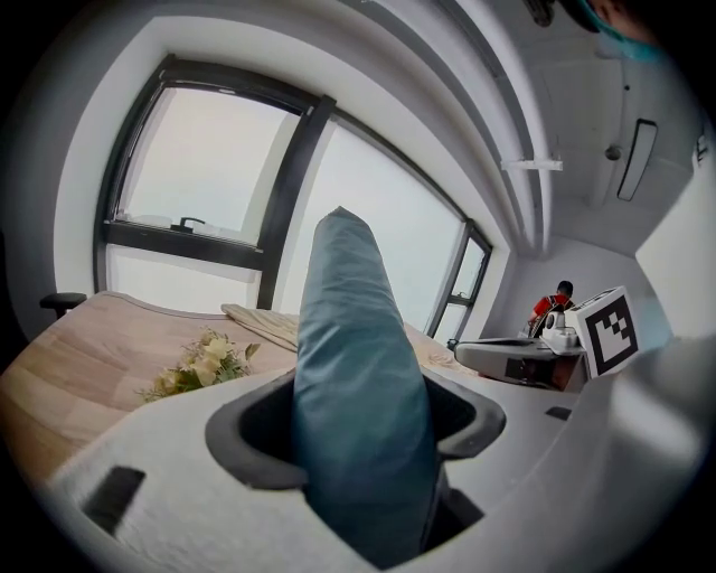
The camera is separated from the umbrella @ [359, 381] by 7.0 cm.
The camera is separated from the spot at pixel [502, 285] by 202.8 cm.
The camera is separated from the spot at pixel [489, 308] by 202.6 cm.
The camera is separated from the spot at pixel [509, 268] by 203.8 cm.
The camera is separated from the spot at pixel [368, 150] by 88.9 cm.
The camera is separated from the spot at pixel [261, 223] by 69.0 cm.
